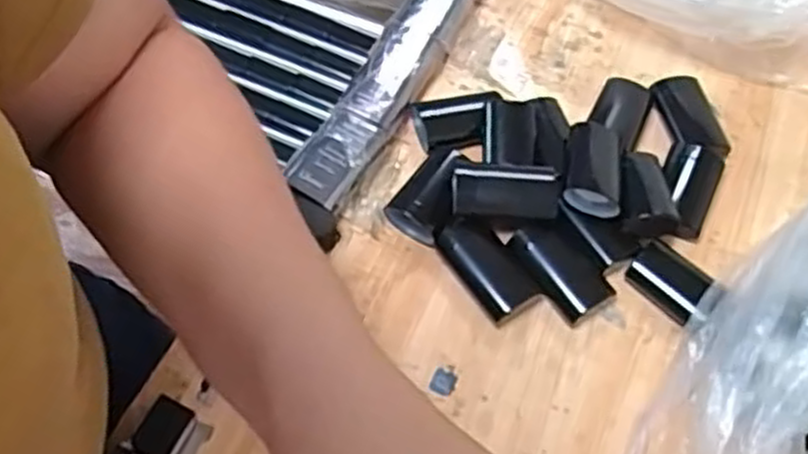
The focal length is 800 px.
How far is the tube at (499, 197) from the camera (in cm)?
46.1
